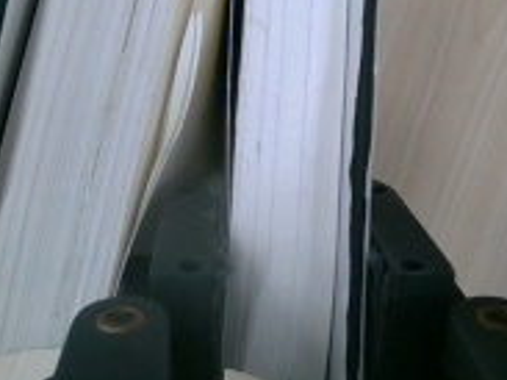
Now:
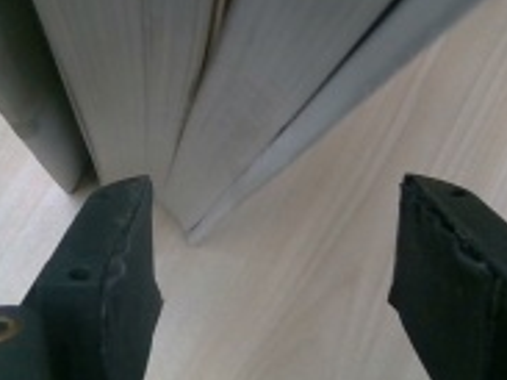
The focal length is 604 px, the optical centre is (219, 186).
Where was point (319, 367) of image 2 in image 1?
out of view
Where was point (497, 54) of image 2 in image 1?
[484, 96]
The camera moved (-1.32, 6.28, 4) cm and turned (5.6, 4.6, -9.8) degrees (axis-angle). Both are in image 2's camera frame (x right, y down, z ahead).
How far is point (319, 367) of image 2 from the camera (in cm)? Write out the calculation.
Same point in image 1: out of view, so can't triangulate
Depth ≈ 22.6 cm
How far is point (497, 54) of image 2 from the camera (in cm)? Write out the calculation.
Same point in image 1: (484, 96)
Lens distortion: small
Corrected for the turn = (484, 96) rotated by (-5.6, -4.6, 9.8) degrees = (433, 198)
Disparity in y = 198 - 54 = 144 px
Pixels from centre = 198 - 186 = 12 px
Depth = (focal length · move down - pixels from centre · move ahead) / disparity = (604 · 6.28 - 12 · 4) / 144 = (3793.12 - 48) / 144 = 3745.12 / 144 = 26.0 cm
